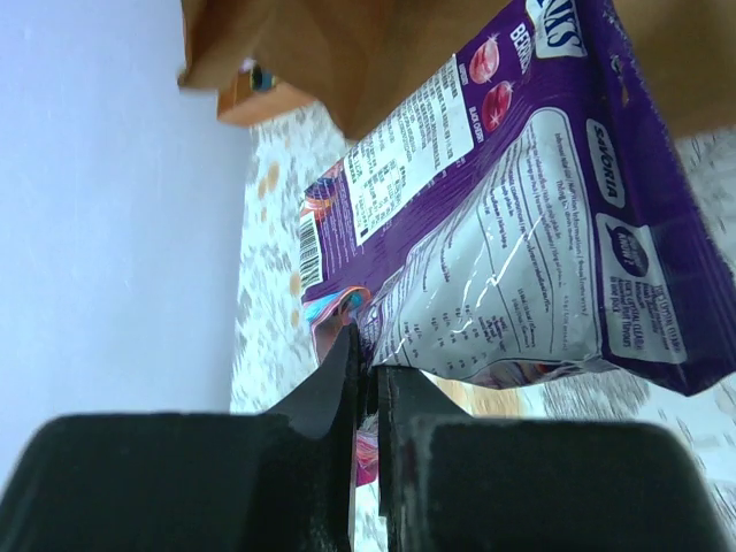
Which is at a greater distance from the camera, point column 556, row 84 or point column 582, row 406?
Point column 582, row 406 is deeper.
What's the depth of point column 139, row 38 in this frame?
Around 62.1 cm.
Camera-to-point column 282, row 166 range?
The depth is 55.7 cm.
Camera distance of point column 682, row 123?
Roughly 17.8 cm from the viewpoint.
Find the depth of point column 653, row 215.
Estimated at 10.1 cm.
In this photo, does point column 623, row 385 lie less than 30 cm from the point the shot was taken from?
yep
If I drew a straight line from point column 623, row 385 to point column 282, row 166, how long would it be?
I'd say 46.0 cm.
